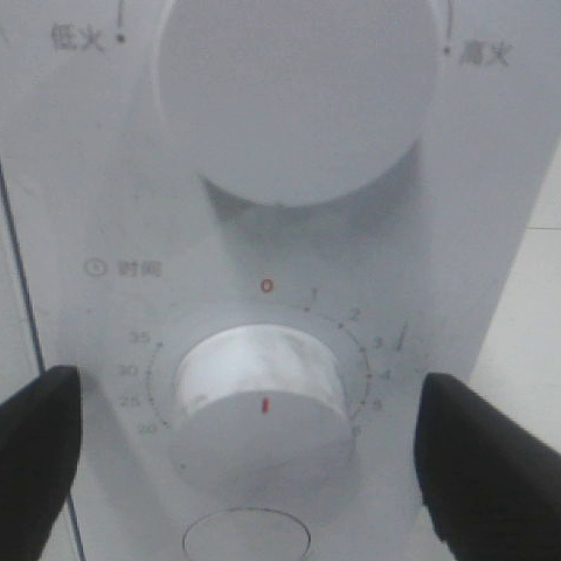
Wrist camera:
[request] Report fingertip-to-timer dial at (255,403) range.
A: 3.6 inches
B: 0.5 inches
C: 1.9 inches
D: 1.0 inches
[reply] B
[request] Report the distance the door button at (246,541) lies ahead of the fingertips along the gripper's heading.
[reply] 0.8 inches.
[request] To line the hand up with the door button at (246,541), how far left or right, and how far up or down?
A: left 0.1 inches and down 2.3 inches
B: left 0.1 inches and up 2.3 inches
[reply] A
